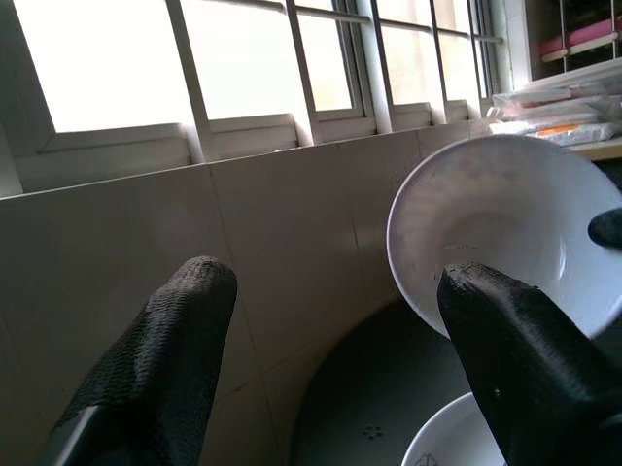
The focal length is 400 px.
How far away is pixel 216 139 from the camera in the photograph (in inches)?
19.86

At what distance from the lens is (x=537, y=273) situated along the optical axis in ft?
0.86

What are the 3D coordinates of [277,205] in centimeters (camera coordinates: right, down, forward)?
(-4.2, -3.5, 46.6)

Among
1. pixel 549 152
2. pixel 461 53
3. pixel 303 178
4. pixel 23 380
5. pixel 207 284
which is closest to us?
pixel 207 284

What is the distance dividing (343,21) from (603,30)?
2.463 ft

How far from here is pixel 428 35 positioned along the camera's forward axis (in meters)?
0.85

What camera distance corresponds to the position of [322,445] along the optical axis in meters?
0.34

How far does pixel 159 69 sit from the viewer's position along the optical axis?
46.5cm

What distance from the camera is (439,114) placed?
2.836 feet

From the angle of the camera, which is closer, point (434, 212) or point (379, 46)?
point (434, 212)

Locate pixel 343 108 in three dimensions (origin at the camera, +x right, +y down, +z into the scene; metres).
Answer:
(0.054, -0.227, 0.707)

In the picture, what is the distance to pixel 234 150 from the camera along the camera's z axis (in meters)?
0.52

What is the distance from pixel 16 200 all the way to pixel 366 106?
587mm

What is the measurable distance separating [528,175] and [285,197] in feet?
0.91

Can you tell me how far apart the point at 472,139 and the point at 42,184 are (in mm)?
376

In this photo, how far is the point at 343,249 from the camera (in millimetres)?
548

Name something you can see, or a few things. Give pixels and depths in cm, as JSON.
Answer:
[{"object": "lifted white bowl", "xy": [496, 227], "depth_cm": 27.1}]

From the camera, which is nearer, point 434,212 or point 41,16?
point 434,212
